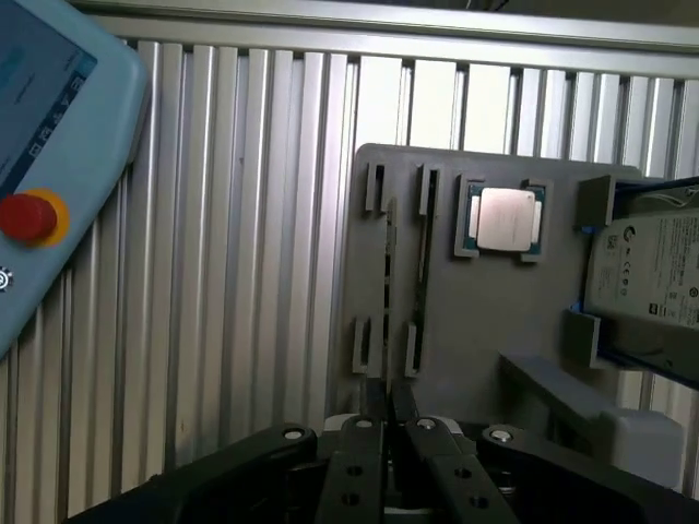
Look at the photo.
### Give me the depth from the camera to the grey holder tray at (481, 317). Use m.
The depth is 0.311 m.

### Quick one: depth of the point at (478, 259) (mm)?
The point at (478, 259) sits about 309 mm away.

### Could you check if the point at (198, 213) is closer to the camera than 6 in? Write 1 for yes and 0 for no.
0

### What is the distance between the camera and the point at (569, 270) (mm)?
Estimated at 310 mm.

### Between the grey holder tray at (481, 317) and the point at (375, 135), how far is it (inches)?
It's about 6.0 in.

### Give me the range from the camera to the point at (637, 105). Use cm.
It's about 31.4 cm away.

